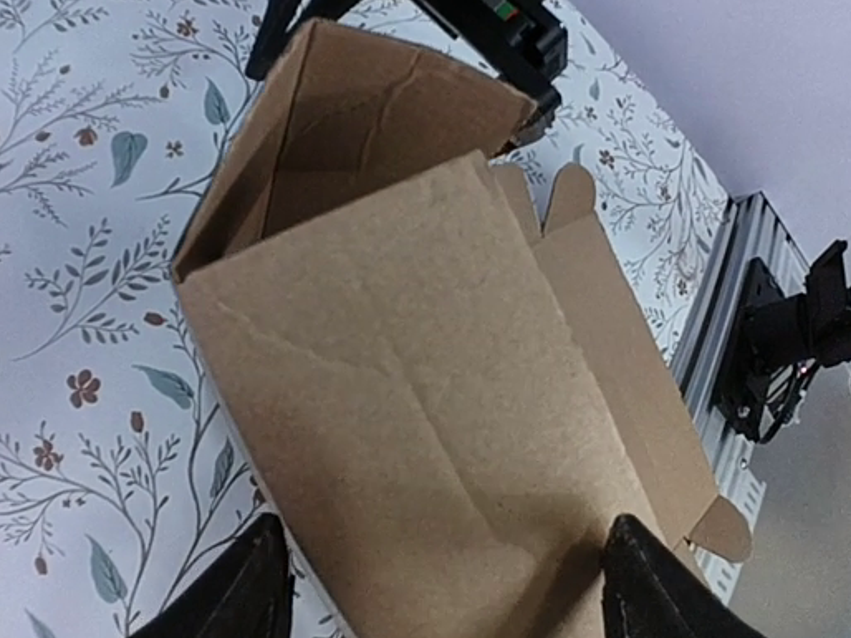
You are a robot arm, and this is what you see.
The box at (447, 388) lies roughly 30 millimetres from the fingertips.
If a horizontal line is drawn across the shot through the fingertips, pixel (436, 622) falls below it.
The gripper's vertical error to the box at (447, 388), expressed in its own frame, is 23 millimetres up.
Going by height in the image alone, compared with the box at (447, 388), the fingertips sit lower.
